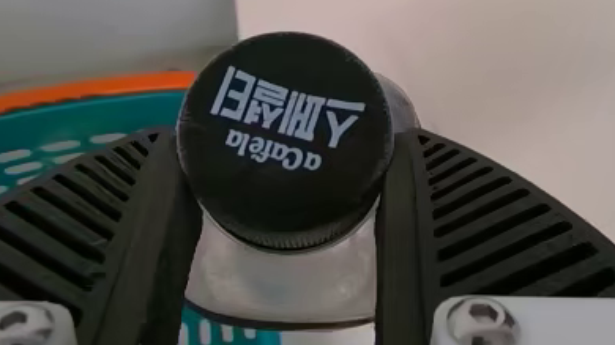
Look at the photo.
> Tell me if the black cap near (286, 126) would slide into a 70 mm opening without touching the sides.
yes
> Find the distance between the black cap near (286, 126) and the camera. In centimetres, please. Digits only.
11.0
